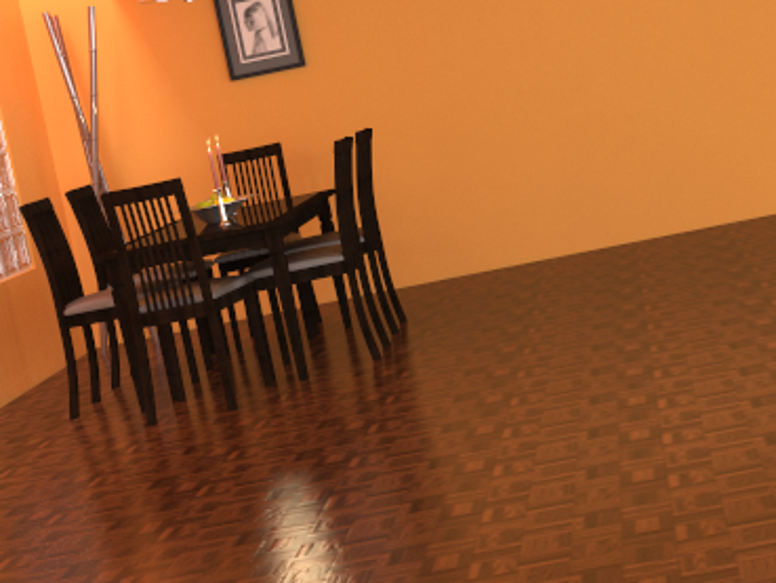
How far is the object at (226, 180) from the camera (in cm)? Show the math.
Endpoints: (213, 137), (235, 203)
Physical span ≈ 27.4 cm
Apparent span = √((235 − 213)² + (203 − 137)²) = 70 px
Focal length ≈ 1860 px
Distance = focal length × physical span / apparent span = 1860 × 27.4 / 70 = 728.1 cm
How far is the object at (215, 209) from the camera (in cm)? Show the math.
Endpoints: (191, 212), (260, 218)
Physical span ≈ 26.1 cm
Apparent span = √((260 − 191)² + (218 − 212)²) = 69 px
Distance = focal length × physical span / apparent span = 1860 × 26.1 / 69 = 703.6 cm
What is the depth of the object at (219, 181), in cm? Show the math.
Endpoints: (210, 137), (227, 221)
Physical span ≈ 31.4 cm
Apparent span = √((227 − 210)² + (221 − 137)²) = 86 px
Distance = focal length × physical span / apparent span = 1860 × 31.4 / 86 = 679.1 cm
